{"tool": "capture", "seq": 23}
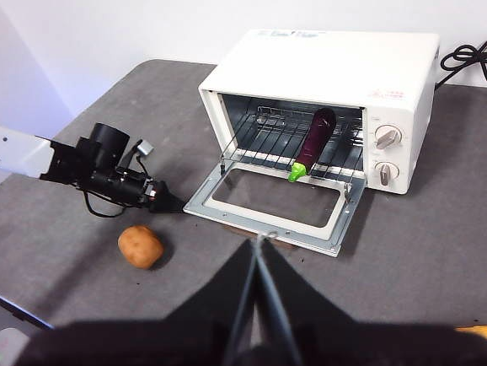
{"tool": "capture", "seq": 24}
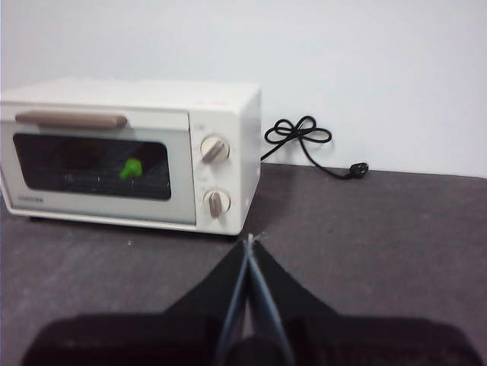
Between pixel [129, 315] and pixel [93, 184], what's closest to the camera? Pixel [129, 315]
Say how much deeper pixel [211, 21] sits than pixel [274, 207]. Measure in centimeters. 10.9 cm
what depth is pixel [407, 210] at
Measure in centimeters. 60.8 cm
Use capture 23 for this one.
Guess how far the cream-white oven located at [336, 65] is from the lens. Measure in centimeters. 60.8 cm
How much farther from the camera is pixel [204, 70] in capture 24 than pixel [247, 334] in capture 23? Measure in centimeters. 64.9 cm
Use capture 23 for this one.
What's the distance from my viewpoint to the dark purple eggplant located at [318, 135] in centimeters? 63.9 cm
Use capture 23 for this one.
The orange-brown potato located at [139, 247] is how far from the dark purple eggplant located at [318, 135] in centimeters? 35.3 cm
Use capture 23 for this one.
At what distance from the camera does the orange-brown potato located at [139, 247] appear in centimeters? 64.3 cm
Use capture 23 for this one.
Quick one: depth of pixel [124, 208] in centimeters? 78.6 cm
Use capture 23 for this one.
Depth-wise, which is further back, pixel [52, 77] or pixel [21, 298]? Pixel [52, 77]
